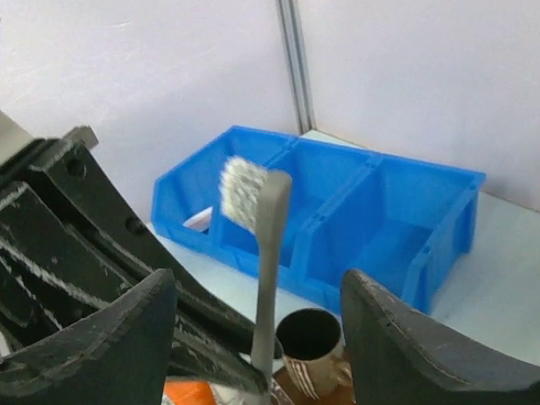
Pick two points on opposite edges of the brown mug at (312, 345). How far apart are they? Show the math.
Real span ≈ 9.0 cm
Edges: (303, 309), (325, 396)
Span in the image = sqrt((325 - 303)^2 + (396 - 309)^2) = 90 px
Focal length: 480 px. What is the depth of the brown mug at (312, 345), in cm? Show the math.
Distance = focal length * real span / span in the image = 480 * 9.0 / 90 = 48.0 cm
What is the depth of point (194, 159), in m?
0.82
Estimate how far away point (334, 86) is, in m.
0.96
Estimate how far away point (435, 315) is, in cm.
58.5
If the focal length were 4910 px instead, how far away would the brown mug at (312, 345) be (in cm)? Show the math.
Distance = focal length * real span / span in the image = 4910 * 9.0 / 90 = 491.0 cm
